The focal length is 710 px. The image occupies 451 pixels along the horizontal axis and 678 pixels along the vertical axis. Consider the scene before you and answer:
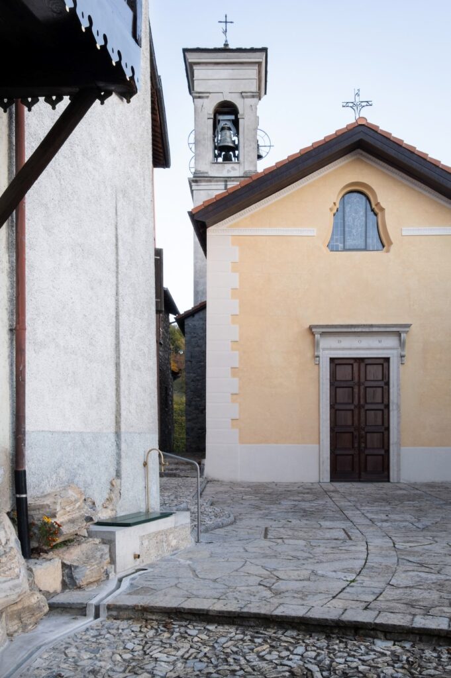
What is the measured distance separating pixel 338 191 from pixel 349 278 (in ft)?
5.59

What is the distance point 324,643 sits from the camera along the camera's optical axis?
13.4 feet

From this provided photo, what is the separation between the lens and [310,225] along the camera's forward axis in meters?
13.3

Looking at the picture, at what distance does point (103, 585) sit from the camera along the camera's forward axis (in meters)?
4.97

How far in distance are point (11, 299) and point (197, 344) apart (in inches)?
561

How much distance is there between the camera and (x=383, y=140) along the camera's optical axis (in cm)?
1298

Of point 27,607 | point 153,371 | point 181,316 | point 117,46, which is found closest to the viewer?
point 117,46

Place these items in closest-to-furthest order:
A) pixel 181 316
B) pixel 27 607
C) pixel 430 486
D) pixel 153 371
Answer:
pixel 27 607
pixel 153 371
pixel 430 486
pixel 181 316

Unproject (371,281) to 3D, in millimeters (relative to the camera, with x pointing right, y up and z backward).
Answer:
(2722, 1078, -13180)

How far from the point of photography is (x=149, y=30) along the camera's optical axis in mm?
7863

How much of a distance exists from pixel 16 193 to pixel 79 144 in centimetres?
197

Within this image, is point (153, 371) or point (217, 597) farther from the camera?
point (153, 371)

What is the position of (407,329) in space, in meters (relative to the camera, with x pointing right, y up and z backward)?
(3.33, 0.18, -12.96)

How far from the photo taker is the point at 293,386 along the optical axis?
13.0 meters

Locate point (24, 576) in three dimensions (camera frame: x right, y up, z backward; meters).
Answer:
(-1.17, -1.38, -4.12)

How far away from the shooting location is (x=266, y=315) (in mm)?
13180

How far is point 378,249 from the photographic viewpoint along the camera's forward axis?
44.1 ft

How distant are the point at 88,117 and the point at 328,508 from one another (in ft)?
19.3

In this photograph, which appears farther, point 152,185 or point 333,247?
point 333,247

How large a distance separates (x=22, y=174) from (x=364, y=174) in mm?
10553

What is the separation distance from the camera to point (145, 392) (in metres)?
6.82

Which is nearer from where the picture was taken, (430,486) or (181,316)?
(430,486)

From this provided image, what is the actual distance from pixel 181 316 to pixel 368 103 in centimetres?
712
